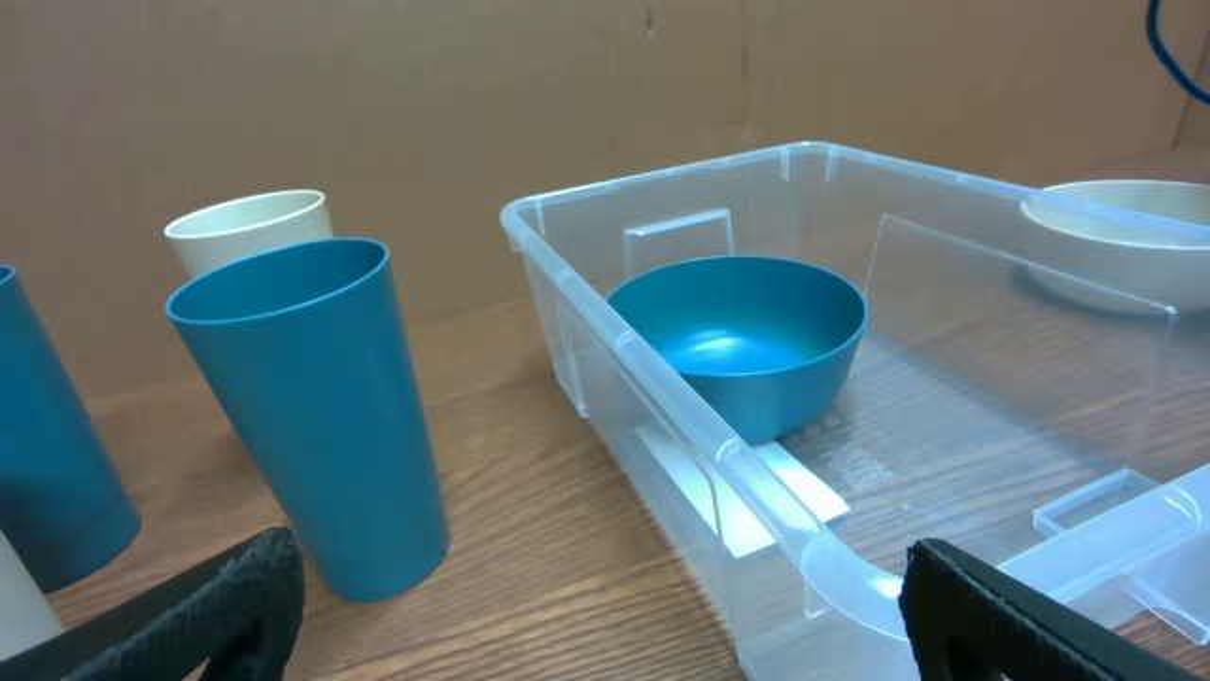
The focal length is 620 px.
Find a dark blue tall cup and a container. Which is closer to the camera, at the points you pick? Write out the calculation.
Dark blue tall cup: pixel (288, 320), depth ≈ 22.9 cm
Container: pixel (1010, 437), depth ≈ 36.3 cm
Compare the depths: 22.9 < 36.3
Closer: dark blue tall cup
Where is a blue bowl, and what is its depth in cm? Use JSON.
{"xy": [749, 320], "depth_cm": 46.6}
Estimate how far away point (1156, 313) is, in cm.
30.1
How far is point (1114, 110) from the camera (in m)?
0.802
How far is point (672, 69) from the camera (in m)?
0.582
